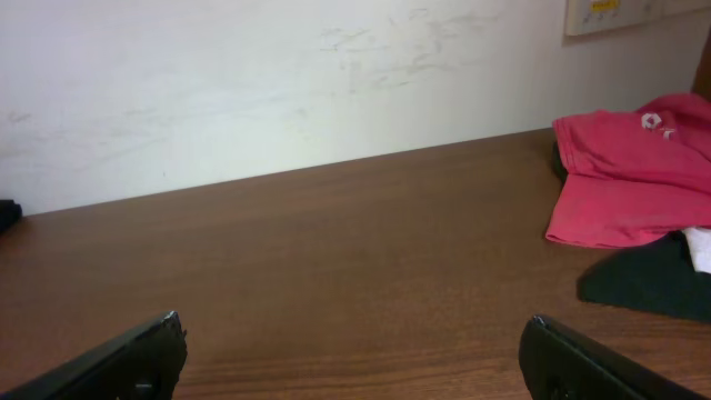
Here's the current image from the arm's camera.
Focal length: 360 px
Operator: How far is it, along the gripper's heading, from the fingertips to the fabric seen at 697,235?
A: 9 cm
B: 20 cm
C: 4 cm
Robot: B
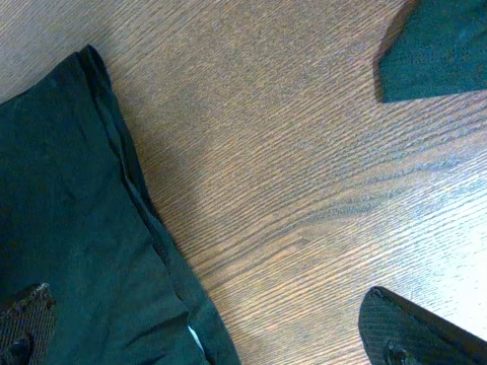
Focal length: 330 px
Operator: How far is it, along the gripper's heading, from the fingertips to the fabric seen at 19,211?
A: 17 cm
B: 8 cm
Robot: A
